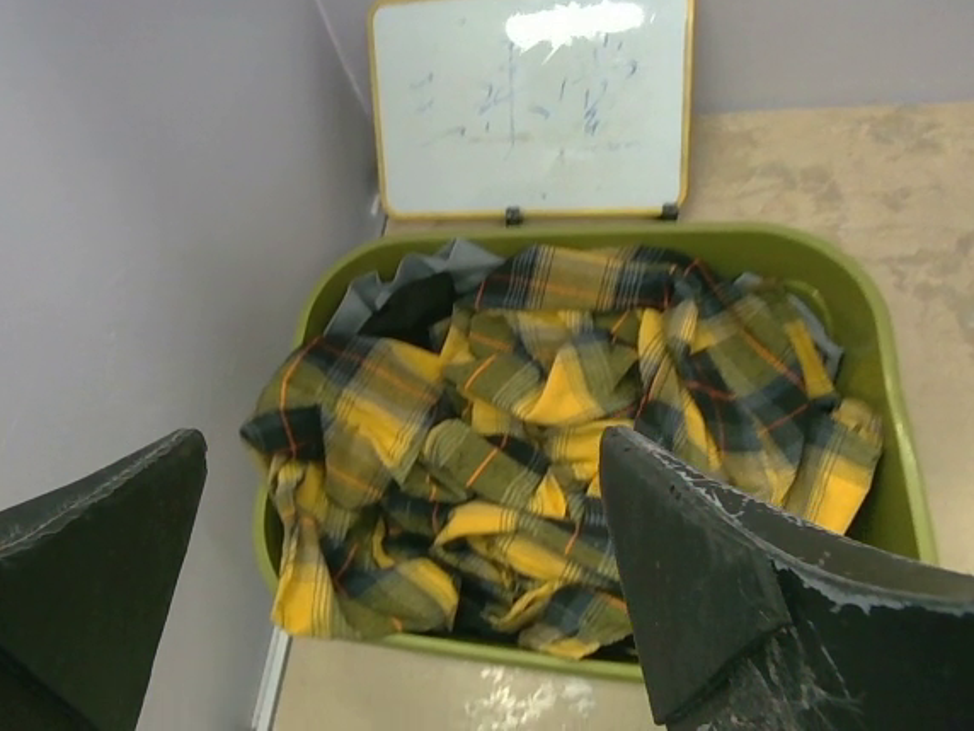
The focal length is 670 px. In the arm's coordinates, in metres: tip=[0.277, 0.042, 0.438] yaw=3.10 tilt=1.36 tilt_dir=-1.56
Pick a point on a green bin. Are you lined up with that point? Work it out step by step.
Green bin: pixel (893, 522)
Where the gripper would land if it went straight down: (536, 608)
Gap right in the image ≈ 0.198 m
Gap up in the image ≈ 0.032 m
Image right, in the arm's axes = (cos(yaw), sin(yaw)) = (cos(3.10), sin(3.10)) = (-0.999, 0.042)
Image up, in the arm's axes = (-sin(yaw), cos(yaw)) = (-0.042, -0.999)
Move = gap right × image right + gap up × image up = 0.198 × (-0.999, 0.042) + 0.032 × (-0.042, -0.999) = (-0.199, -0.024) m
Target = tip + move = (0.277, 0.042) + (-0.199, -0.024) = (0.078, 0.018) m
Length of the move = √((-0.199)² + (-0.024)²) = 0.200 m
Lined up (within 0.02 m)? 0.200 ≥ 0.02, so no
